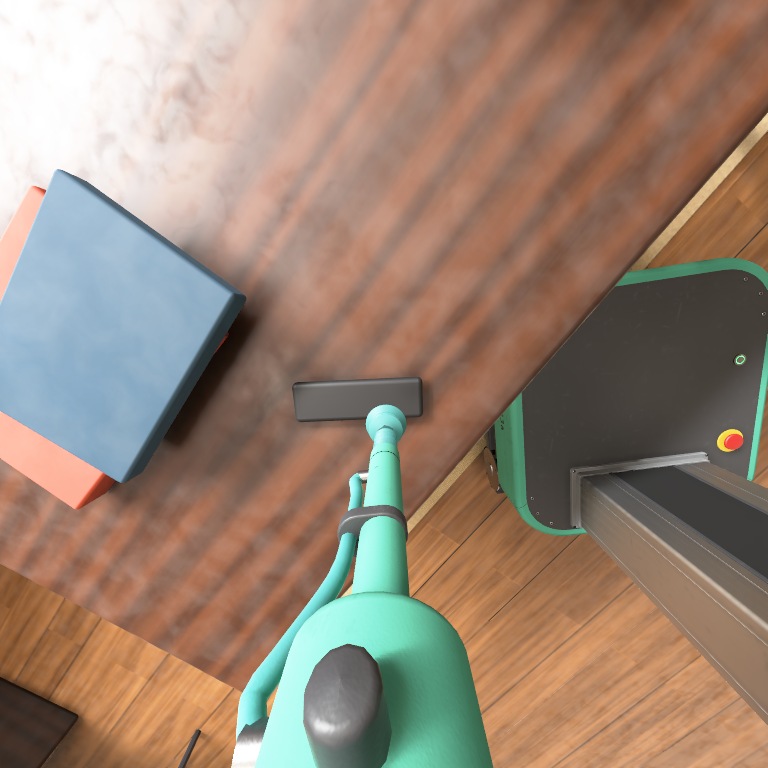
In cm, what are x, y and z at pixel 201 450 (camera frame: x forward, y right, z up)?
(32.9, -21.2, -7.7)

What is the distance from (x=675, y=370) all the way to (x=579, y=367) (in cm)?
18.2

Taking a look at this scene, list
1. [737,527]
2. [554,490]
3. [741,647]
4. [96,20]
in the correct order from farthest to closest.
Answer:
[554,490] → [737,527] → [741,647] → [96,20]

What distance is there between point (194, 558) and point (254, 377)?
25.7cm

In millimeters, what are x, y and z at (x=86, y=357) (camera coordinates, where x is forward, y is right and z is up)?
(247, -259, 23)

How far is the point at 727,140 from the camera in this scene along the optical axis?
10.02 inches

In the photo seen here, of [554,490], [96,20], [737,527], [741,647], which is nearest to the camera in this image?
[96,20]

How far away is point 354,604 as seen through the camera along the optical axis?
6.3 centimetres

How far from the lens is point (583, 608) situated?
3.236 feet

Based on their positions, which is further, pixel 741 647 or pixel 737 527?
pixel 737 527

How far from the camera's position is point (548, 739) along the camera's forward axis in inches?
44.39

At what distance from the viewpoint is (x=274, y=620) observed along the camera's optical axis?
38.2cm

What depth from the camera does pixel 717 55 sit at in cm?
24.1

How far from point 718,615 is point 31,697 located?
2.153 m

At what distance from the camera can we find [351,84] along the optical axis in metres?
0.250

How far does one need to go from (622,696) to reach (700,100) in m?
1.765

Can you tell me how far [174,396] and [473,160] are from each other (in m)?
0.347

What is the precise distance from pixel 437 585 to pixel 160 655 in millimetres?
1083

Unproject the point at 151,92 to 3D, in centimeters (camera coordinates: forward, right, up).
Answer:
(25.4, -20.9, 26.2)

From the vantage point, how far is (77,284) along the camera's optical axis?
233 mm

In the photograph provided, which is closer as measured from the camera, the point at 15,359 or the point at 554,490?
the point at 15,359

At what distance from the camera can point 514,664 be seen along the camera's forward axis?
1047mm

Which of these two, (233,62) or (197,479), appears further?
(197,479)
